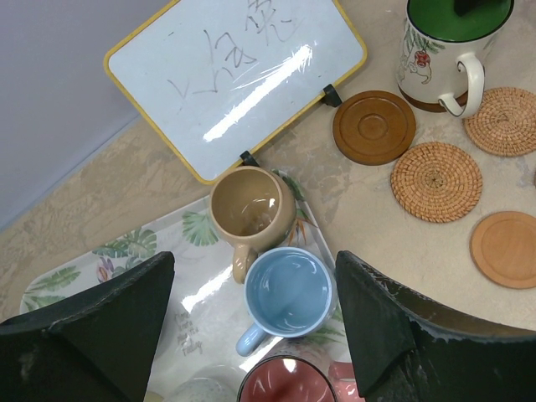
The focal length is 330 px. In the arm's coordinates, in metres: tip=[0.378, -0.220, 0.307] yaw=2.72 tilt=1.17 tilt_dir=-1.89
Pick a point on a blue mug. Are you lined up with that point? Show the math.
Blue mug: pixel (291, 289)
Spot straight below the gripper: (314, 293)
Gap right in the picture ~ -0.029 m
Gap up in the picture ~ 0.006 m
Picture right, in the arm's axes = (cos(yaw), sin(yaw)) = (cos(2.72), sin(2.72)) = (-0.912, 0.409)
Picture up, in the arm's axes = (-sin(yaw), cos(yaw)) = (-0.409, -0.912)
Move = gap right * picture right + gap up * picture up = -0.029 * (-0.912, 0.409) + 0.006 * (-0.409, -0.912) = (0.024, -0.017) m
New position = tip + move = (0.378, -0.220) + (0.024, -0.017) = (0.402, -0.237) m
Length of the move = sqrt(0.024**2 + (-0.017)**2) = 0.029 m
Lined up (within 0.02 m)? 0.029 >= 0.02, so no
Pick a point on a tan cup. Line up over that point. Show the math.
Tan cup: pixel (252, 203)
Spot straight below the gripper: (314, 293)
Gap right in the picture ~ -0.077 m
Gap up in the picture ~ 0.119 m
Picture right, in the arm's axes = (cos(yaw), sin(yaw)) = (cos(2.72), sin(2.72)) = (-0.912, 0.409)
Picture up, in the arm's axes = (-sin(yaw), cos(yaw)) = (-0.409, -0.912)
Move = gap right * picture right + gap up * picture up = -0.077 * (-0.912, 0.409) + 0.119 * (-0.409, -0.912) = (0.022, -0.140) m
New position = tip + move = (0.378, -0.220) + (0.022, -0.140) = (0.400, -0.360) m
Length of the move = sqrt(0.022**2 + (-0.140)**2) = 0.142 m
Lined up to begin with (within 0.02 m)? 0.142 >= 0.02, so no
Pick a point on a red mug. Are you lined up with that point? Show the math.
Red mug: pixel (298, 372)
Spot straight below the gripper: (314, 293)
Gap right in the picture ~ -0.006 m
Gap up in the picture ~ -0.072 m
Picture right, in the arm's axes = (cos(yaw), sin(yaw)) = (cos(2.72), sin(2.72)) = (-0.912, 0.409)
Picture up, in the arm's axes = (-sin(yaw), cos(yaw)) = (-0.409, -0.912)
Move = gap right * picture right + gap up * picture up = -0.006 * (-0.912, 0.409) + (-0.072) * (-0.409, -0.912) = (0.035, 0.063) m
New position = tip + move = (0.378, -0.220) + (0.035, 0.063) = (0.413, -0.157) m
Length of the move = sqrt(0.035**2 + 0.063**2) = 0.072 m
Lined up (within 0.02 m)? 0.072 >= 0.02, so no
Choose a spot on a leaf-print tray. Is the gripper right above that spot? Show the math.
Leaf-print tray: pixel (207, 318)
Spot straight below the gripper: (314, 293)
Gap right in the picture ~ -0.141 m
Gap up in the picture ~ -0.029 m
Picture right, in the arm's axes = (cos(yaw), sin(yaw)) = (cos(2.72), sin(2.72)) = (-0.912, 0.409)
Picture up, in the arm's axes = (-sin(yaw), cos(yaw)) = (-0.409, -0.912)
Move = gap right * picture right + gap up * picture up = -0.141 * (-0.912, 0.409) + (-0.029) * (-0.409, -0.912) = (0.140, -0.031) m
New position = tip + move = (0.378, -0.220) + (0.140, -0.031) = (0.518, -0.251) m
Length of the move = sqrt(0.140**2 + (-0.031)**2) = 0.143 m
Lined up (within 0.02 m)? 0.143 >= 0.02, so no
